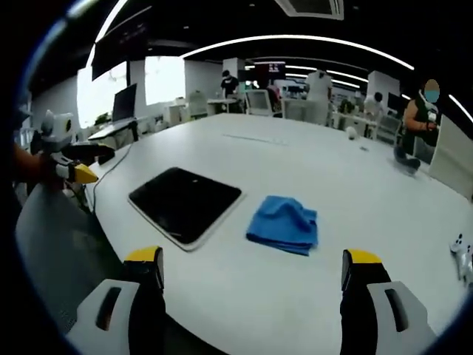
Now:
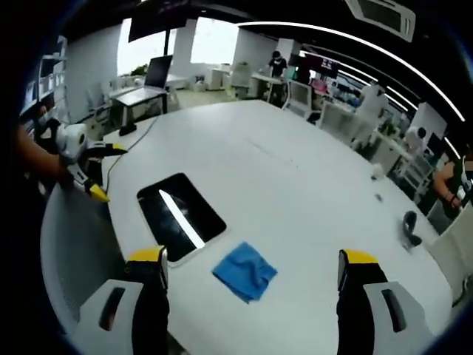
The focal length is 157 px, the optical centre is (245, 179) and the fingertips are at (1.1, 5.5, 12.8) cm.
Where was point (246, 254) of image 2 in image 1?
[277, 202]
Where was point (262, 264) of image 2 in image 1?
[299, 205]
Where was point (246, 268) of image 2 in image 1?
[284, 215]
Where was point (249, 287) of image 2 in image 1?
[298, 233]
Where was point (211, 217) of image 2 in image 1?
[222, 190]
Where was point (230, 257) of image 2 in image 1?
[261, 211]
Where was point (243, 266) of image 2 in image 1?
[279, 214]
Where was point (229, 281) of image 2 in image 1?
[271, 236]
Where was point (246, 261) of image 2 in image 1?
[281, 207]
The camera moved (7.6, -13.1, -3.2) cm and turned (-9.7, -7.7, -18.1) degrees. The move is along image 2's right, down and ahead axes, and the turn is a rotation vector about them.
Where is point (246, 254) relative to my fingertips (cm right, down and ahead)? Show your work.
Same point in image 1: (277, 202)
Lens distortion: too large to triangulate
Estimated depth ≈ 28.5 cm
Right of the camera ≈ 0.1 cm
Down from the camera ≈ 14.8 cm
From the fingertips = (right, down, depth) − fingertips = (0.1, 14.8, 28.5) − (1.1, 5.5, 12.8) = (-1.0, 9.3, 15.7) cm
Is that point where the fingertips would close? no
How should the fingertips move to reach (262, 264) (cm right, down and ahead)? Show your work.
Same point in image 1: (299, 205)
Lens distortion: too large to triangulate
Estimated depth ≈ 27.4 cm
Right of the camera ≈ 3.3 cm
Down from the camera ≈ 16.6 cm
From the fingertips = (right, down, depth) − fingertips = (3.3, 16.6, 27.4) − (1.1, 5.5, 12.8) = (2.2, 11.1, 14.6) cm
Is that point where the fingertips would close? no
